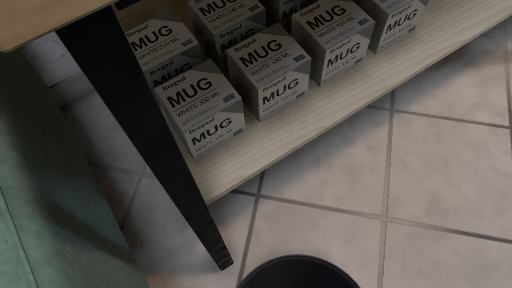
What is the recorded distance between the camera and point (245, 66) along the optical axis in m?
0.677

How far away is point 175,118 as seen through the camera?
637 millimetres

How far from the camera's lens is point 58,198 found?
504mm

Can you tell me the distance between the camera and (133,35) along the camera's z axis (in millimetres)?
718

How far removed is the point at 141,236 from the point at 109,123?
13.46 inches

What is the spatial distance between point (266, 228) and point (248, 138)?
0.314 metres

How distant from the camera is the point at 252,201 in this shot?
3.276 feet

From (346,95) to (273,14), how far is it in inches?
8.42

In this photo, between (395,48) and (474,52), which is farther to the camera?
(474,52)

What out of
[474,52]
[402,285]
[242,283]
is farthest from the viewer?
[474,52]

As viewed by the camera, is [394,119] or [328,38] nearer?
[328,38]

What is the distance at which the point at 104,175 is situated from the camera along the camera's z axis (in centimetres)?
104.7

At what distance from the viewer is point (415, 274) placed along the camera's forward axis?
2.971 feet

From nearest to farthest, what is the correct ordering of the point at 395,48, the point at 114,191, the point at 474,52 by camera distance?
the point at 395,48, the point at 114,191, the point at 474,52

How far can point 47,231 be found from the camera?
1.362ft

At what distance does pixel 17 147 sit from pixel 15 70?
311mm

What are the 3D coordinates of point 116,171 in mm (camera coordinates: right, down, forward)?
(-364, 72, 1052)

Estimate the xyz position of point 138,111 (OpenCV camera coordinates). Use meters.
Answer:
(-0.092, -0.025, 0.315)

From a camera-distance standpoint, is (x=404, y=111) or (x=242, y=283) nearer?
(x=242, y=283)

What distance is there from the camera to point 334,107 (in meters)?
0.762

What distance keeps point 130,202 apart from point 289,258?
0.503 meters

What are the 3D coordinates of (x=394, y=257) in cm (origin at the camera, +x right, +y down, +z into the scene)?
(31.8, 26.0, 92.4)

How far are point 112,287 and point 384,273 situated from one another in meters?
0.626
